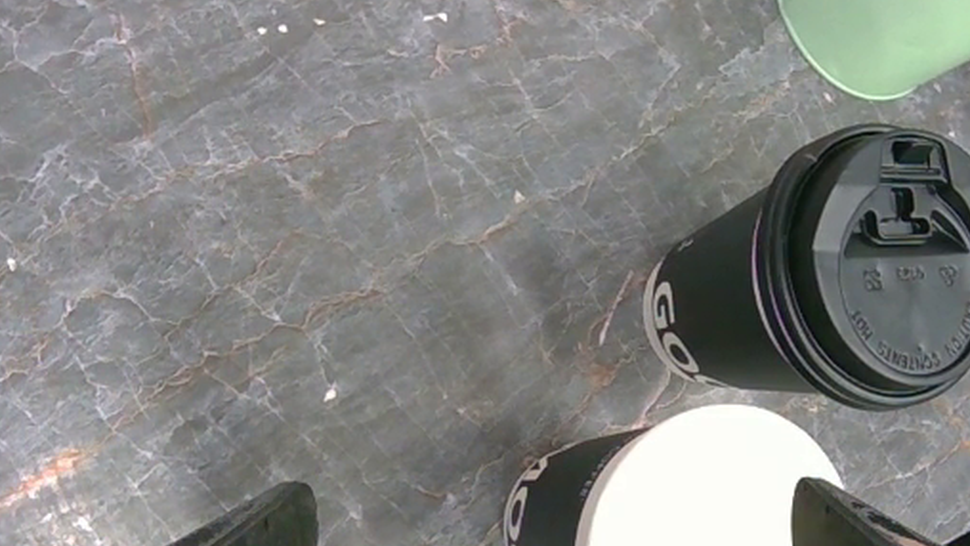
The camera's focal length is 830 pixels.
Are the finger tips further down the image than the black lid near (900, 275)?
Yes.
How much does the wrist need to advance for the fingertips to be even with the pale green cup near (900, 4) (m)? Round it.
Roughly 0.26 meters.
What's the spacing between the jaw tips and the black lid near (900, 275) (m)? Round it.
Roughly 0.15 meters.
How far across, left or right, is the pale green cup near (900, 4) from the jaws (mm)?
143 millimeters right.
